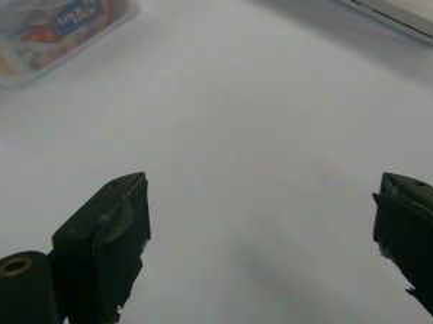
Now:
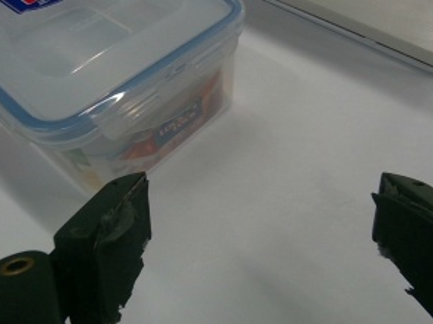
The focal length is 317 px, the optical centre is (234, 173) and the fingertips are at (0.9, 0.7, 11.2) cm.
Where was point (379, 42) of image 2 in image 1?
[377, 10]
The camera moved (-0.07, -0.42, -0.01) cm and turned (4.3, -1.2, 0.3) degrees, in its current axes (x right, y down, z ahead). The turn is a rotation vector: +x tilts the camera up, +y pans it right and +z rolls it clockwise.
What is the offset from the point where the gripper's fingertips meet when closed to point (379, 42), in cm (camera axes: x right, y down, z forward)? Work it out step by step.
Match in image 1: (377, 10)
Lens distortion: small
Without the rotation = (377, 10) rotated by (-4.3, 1.2, -0.3) degrees = (379, 37)
Parallax in y = 37 − 42 = -5 px, too small to triangulate
Estimated depth ≈ 24.2 cm
Right of the camera ≈ 11.2 cm
Down from the camera ≈ -10.1 cm
From the fingertips = (right, down, depth) − fingertips = (11.2, -10.1, 24.2) − (0.9, 0.7, 11.2) = (10.3, -10.8, 13.0) cm
If I closed now, would that point be between the fingertips? no
